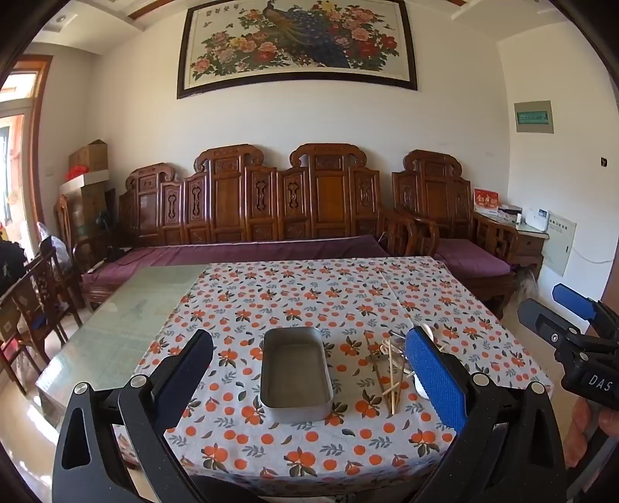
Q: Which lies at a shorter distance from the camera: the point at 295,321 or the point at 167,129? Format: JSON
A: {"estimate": "point at 295,321"}
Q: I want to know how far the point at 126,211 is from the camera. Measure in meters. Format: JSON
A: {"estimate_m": 1.56}
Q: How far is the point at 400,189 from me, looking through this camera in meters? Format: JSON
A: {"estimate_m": 1.57}
